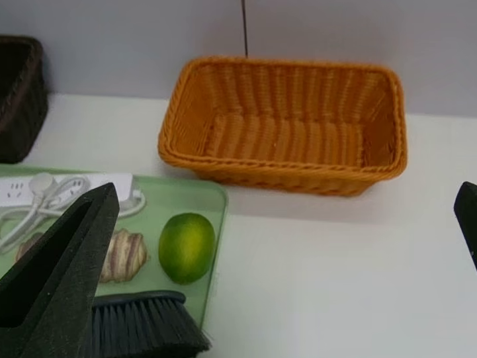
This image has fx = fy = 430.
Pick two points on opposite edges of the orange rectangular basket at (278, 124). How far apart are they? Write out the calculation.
Physical size: about 29.1 cm
Edges: (165, 119), (405, 132)
Apparent size = sqrt((405 - 165)^2 + (132 - 119)^2) = 240 px
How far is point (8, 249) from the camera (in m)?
0.537
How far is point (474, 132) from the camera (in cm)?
61.9
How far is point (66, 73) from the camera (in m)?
0.667
